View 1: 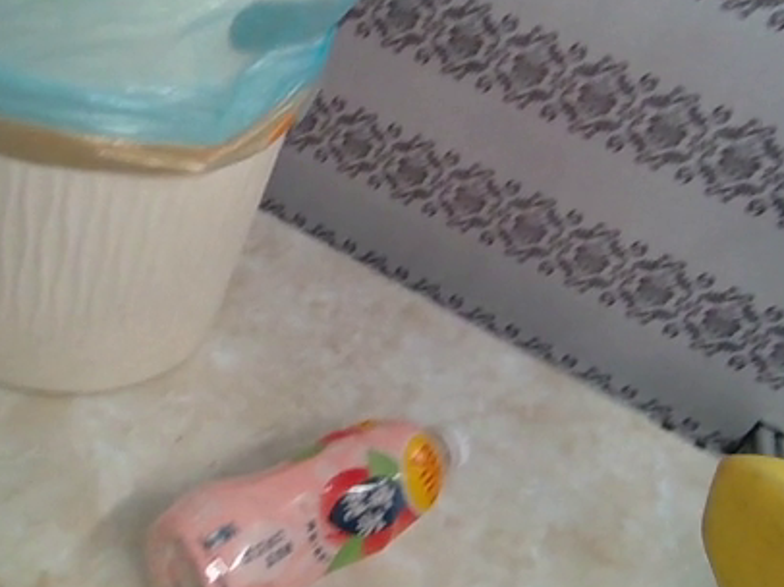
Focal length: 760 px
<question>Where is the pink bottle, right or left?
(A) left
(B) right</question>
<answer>A</answer>
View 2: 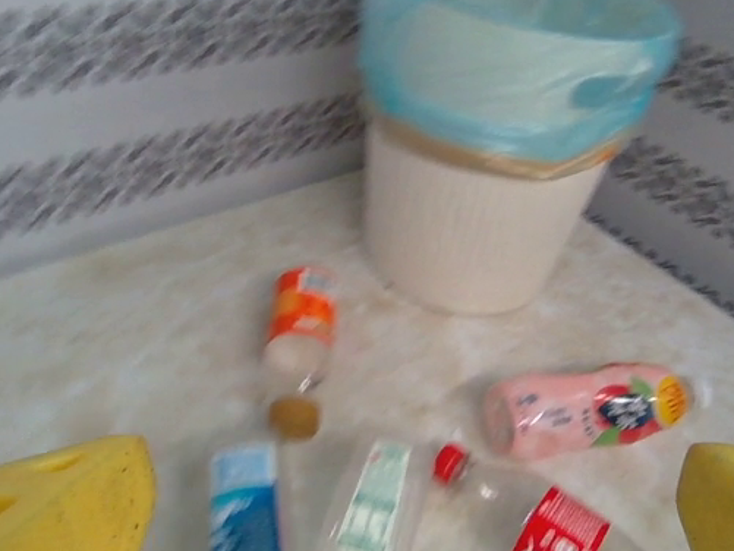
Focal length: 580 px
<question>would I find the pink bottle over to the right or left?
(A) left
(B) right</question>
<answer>B</answer>
